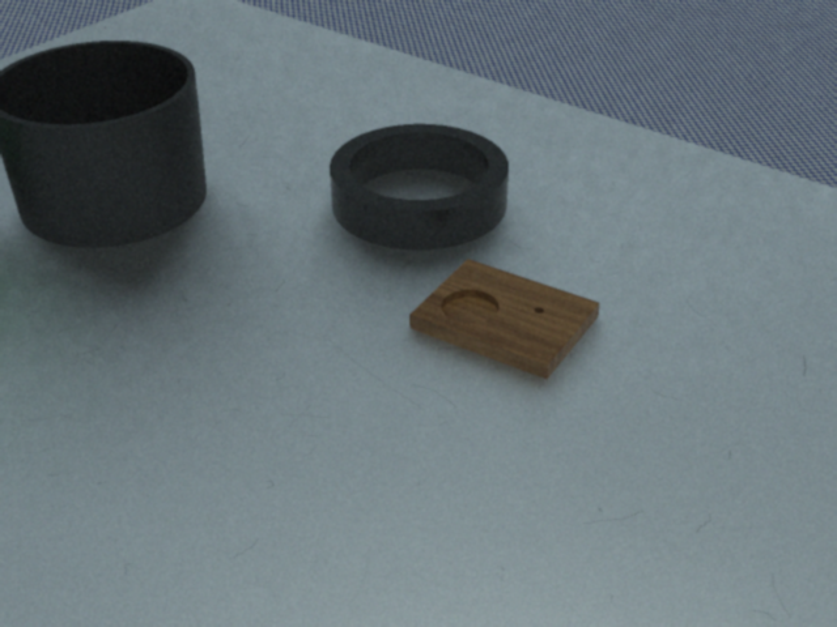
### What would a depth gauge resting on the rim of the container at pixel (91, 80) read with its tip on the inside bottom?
6.7 cm.

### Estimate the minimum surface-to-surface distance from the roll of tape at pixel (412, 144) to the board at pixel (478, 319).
2.5 cm.

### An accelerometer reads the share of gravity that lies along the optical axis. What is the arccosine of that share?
53°.

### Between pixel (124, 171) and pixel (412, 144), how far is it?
16.8 cm.

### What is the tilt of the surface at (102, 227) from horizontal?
87°.

